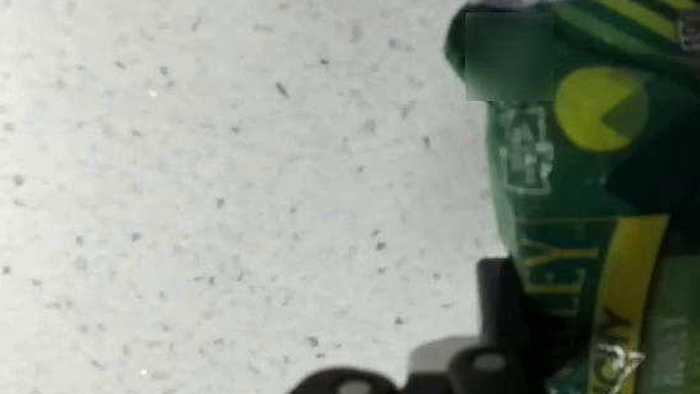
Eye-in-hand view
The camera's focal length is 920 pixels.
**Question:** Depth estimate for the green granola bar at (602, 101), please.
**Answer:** about 13.2 cm

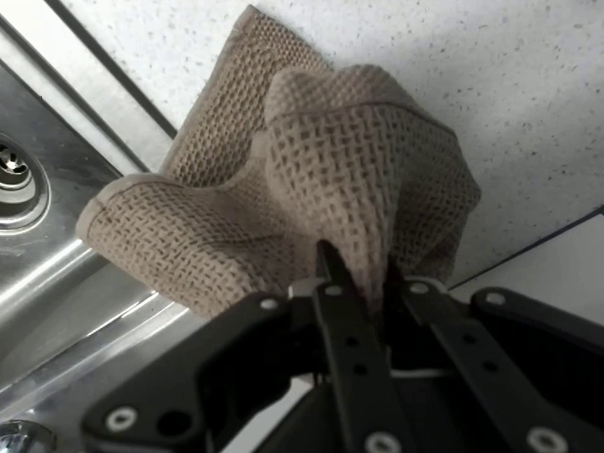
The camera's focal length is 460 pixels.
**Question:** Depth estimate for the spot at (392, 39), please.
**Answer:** about 25.6 cm

